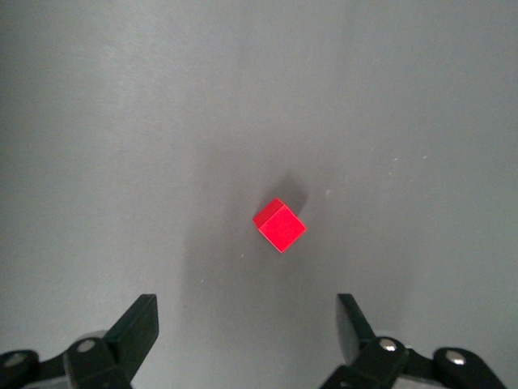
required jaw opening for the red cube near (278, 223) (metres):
0.05
